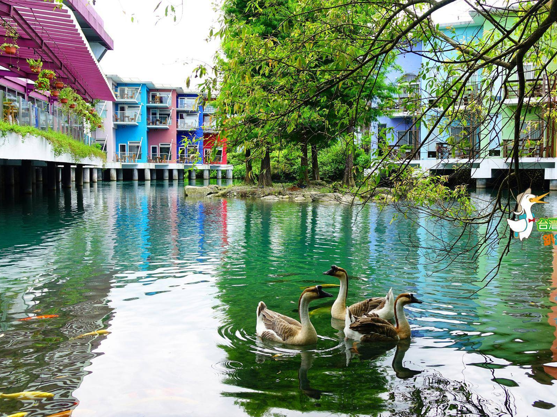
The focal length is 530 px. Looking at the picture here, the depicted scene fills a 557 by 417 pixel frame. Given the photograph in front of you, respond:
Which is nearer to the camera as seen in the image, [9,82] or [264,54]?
[264,54]

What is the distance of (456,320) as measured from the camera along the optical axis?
730 centimetres

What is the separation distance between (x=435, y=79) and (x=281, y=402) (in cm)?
483

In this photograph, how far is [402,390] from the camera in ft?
17.2

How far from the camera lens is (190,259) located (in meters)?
11.9

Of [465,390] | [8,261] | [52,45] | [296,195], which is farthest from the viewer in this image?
[296,195]

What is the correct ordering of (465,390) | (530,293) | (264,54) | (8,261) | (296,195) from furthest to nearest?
1. (296,195)
2. (8,261)
3. (530,293)
4. (264,54)
5. (465,390)

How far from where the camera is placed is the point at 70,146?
85.1 ft

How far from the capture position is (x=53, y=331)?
270 inches

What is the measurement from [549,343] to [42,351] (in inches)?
235

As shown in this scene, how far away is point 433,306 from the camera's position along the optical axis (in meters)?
8.00

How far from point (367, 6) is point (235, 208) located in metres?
18.3

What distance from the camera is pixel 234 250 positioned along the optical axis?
13205 millimetres

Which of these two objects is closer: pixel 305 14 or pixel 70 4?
pixel 305 14

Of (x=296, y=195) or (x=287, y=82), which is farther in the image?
(x=296, y=195)

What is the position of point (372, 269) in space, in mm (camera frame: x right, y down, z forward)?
(1934, 1261, 10874)

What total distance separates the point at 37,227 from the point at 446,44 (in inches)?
549

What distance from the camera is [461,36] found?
32747mm

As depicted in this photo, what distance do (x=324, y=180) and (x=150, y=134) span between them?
1476 inches

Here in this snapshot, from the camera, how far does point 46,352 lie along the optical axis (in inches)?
240

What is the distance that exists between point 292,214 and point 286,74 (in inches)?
593

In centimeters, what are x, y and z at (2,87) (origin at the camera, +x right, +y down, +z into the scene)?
(-1494, -659, 2886)

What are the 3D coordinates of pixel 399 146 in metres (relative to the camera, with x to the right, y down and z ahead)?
(1.45, -0.74, 6.36)
